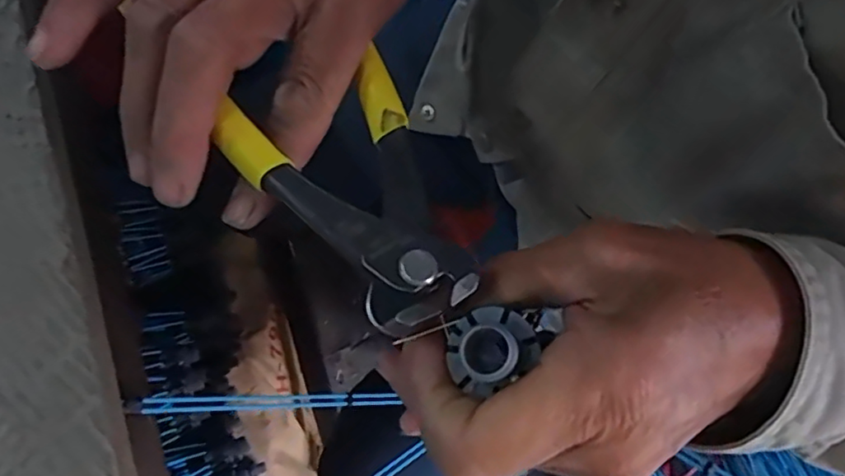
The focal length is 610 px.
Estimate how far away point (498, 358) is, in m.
0.145
